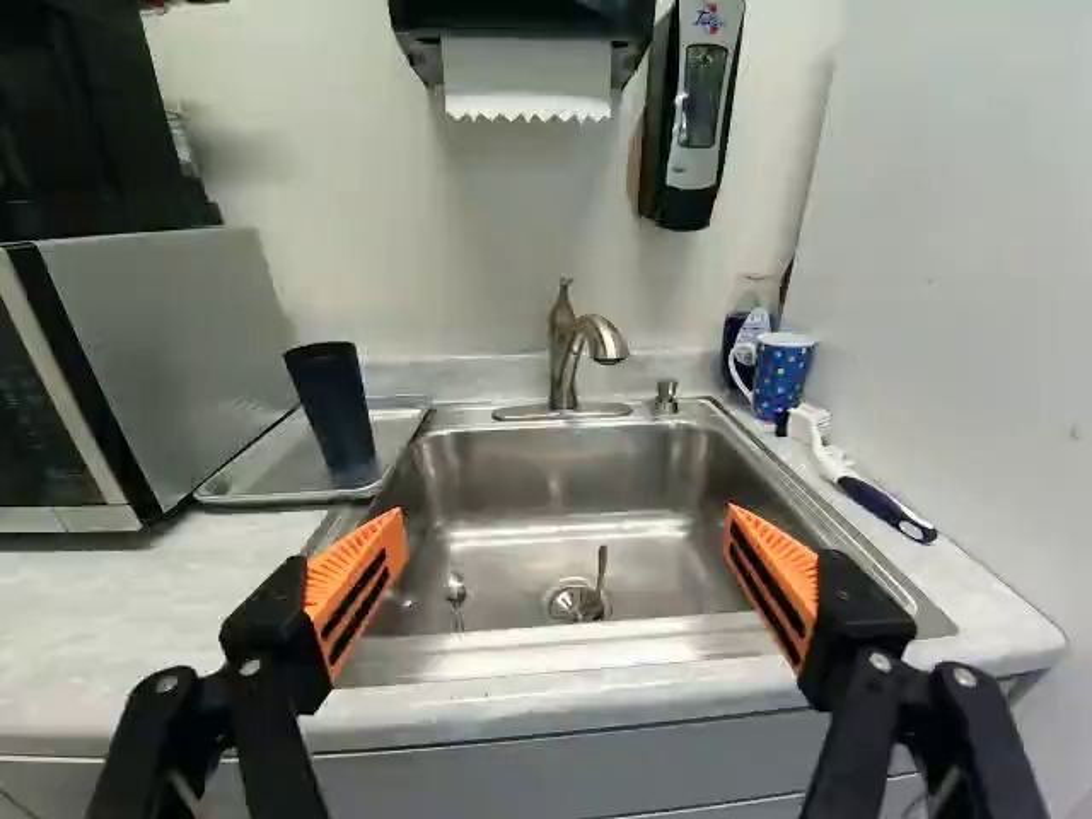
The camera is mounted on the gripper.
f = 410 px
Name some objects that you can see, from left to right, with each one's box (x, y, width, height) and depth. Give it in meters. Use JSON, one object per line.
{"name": "metal tray", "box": [193, 396, 237, 112], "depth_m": 0.584}
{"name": "black plastic cup", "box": [283, 341, 94, 145], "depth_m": 0.525}
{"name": "stainless steel sink", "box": [317, 399, 635, 287], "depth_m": 0.731}
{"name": "metal spoon", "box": [444, 570, 24, 63], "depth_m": 0.641}
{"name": "soap dispenser", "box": [548, 276, 29, 108], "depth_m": 0.674}
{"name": "metal faucet", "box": [549, 314, 81, 97], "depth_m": 0.508}
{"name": "metal spoon", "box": [578, 544, 29, 79], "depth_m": 0.628}
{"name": "dish soap bottle", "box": [722, 273, 53, 118], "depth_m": 0.731}
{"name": "blue mug", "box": [729, 331, 88, 90], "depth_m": 0.664}
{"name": "dish brush", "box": [787, 404, 151, 140], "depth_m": 0.632}

